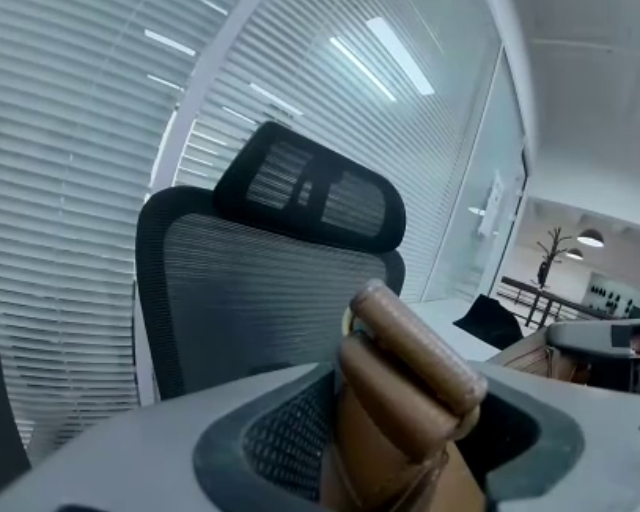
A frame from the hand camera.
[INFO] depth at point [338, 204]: 454 mm.
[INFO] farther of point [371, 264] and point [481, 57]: Point [481, 57].
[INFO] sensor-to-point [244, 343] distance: 397 mm.
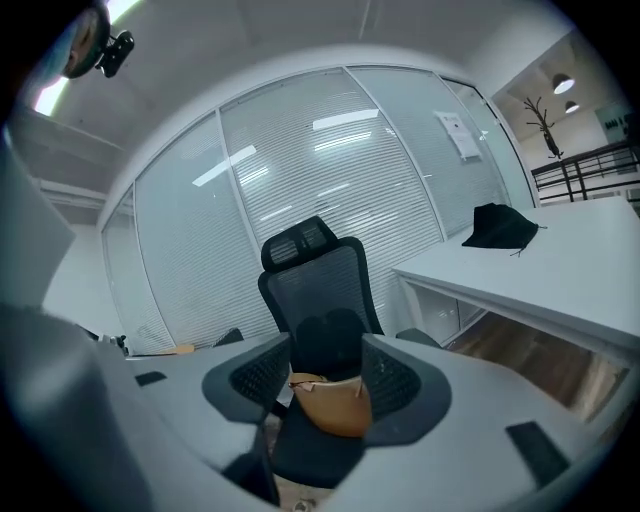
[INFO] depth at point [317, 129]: 798 mm.
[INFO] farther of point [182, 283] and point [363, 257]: Point [182, 283].
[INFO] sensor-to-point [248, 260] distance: 833 mm.
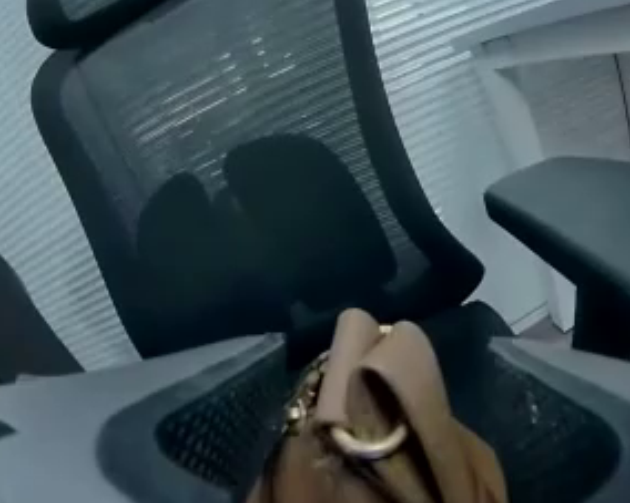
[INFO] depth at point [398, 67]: 542 mm.
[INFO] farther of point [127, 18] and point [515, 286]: Point [515, 286].
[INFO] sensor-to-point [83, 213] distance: 455 mm.
